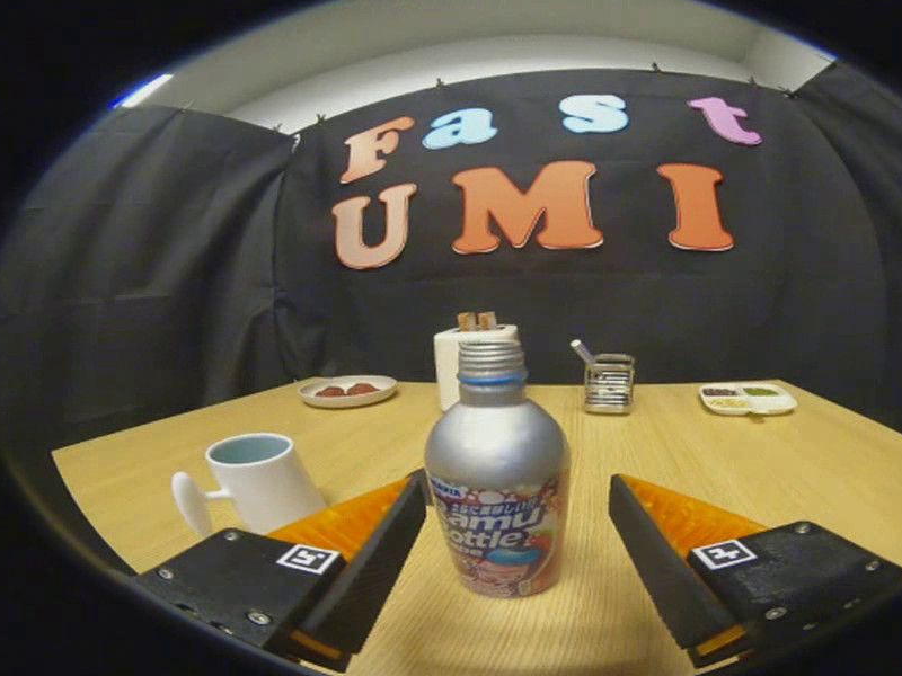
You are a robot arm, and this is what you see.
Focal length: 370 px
Question: Gust hitting the white divided dish at x=748, y=397 on its centre-facing side: would it move right or left in the photo?
Answer: right

Question: With x increasing toward the image's left edge, which of the silver metal bottle at x=496, y=467 or the white cup at x=256, y=481 has the larger x?
Answer: the white cup

Question: Suppose a detector swapped the horizontal pixel positions of the silver metal bottle at x=496, y=467 and the white cup at x=256, y=481, with x growing rightward. Would the x-value it gives the white cup at x=256, y=481 be too large or too small?
Answer: too large

